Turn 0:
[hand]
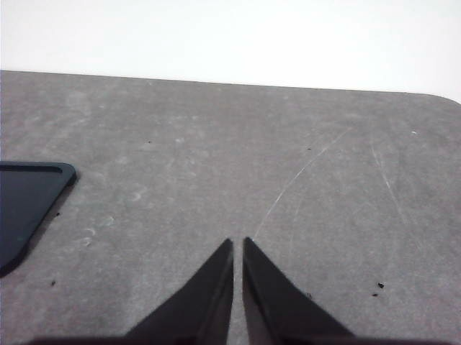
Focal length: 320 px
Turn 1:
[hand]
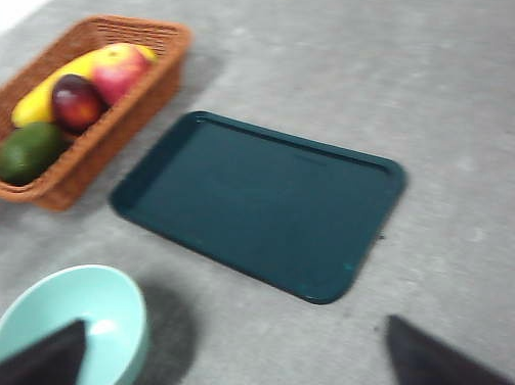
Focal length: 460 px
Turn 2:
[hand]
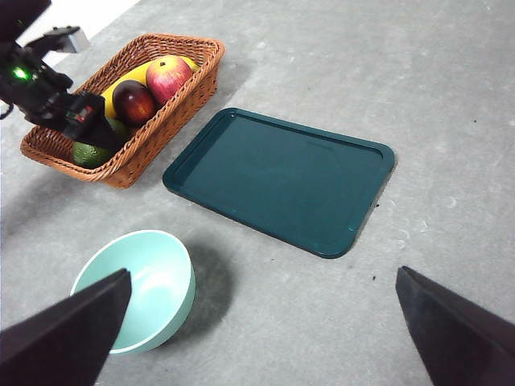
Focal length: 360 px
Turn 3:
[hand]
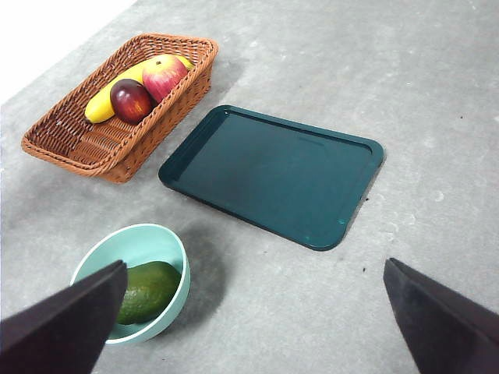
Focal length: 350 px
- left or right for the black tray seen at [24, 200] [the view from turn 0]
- left
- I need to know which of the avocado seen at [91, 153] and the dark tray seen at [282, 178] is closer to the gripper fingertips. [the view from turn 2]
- the dark tray
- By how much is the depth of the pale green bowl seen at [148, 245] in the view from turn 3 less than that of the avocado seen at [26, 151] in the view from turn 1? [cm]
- 9.5 cm
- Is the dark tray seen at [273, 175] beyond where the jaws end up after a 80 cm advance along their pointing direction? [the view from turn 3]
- no
